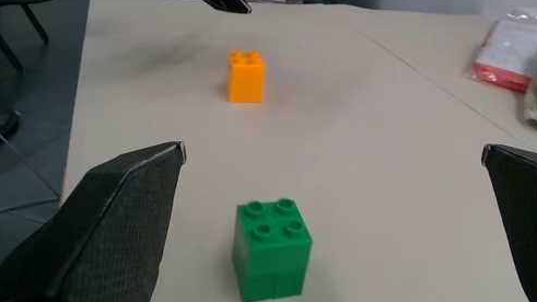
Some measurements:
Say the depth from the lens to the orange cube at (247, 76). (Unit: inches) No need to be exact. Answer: 15 inches
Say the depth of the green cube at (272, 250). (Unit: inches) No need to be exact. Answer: 8 inches
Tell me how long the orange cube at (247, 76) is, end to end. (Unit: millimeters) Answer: 46 millimeters
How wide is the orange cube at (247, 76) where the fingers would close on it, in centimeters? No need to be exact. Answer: 3 centimeters
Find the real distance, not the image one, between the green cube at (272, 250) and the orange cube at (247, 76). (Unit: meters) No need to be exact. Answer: 0.21 meters
